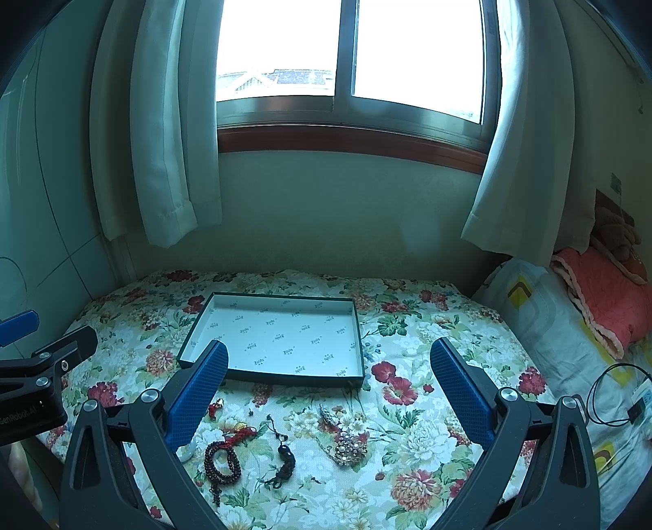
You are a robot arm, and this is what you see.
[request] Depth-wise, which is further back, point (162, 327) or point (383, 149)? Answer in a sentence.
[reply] I'd go with point (383, 149).
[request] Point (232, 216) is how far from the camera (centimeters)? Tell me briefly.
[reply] 68.5 cm.
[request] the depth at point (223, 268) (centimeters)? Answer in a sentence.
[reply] It's 75.6 cm away.
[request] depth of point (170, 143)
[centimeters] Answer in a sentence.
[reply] It's 42.6 cm away.
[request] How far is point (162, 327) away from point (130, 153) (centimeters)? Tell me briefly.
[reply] About 49.3 cm, straight-line.
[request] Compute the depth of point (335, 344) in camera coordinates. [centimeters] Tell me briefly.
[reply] About 47.9 cm.
